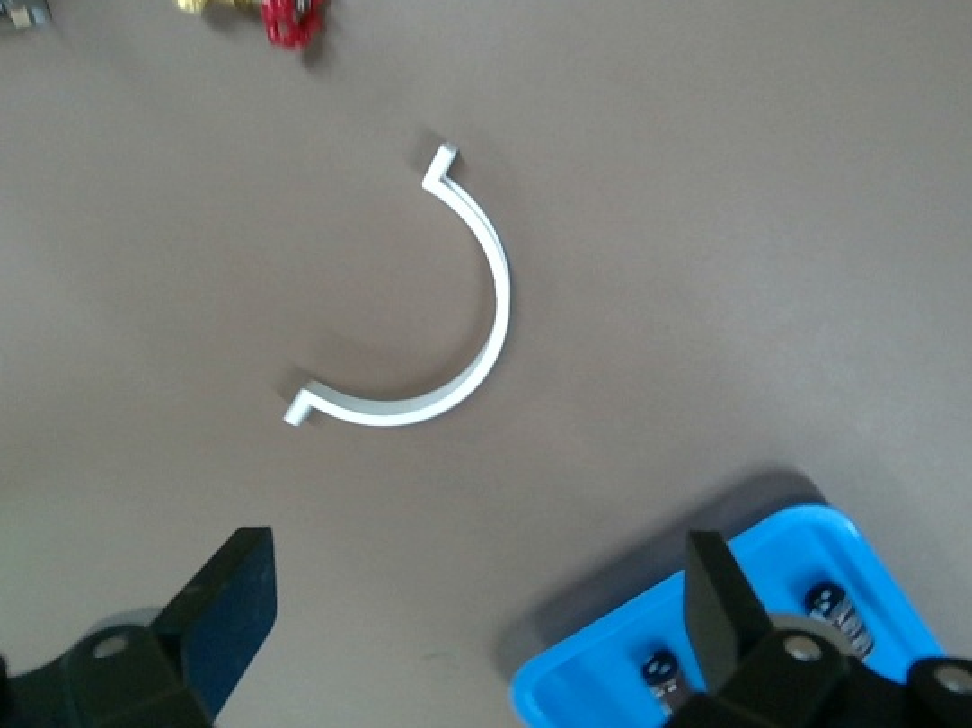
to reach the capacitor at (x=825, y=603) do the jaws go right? Yes.
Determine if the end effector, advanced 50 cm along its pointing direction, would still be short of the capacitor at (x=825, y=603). No.
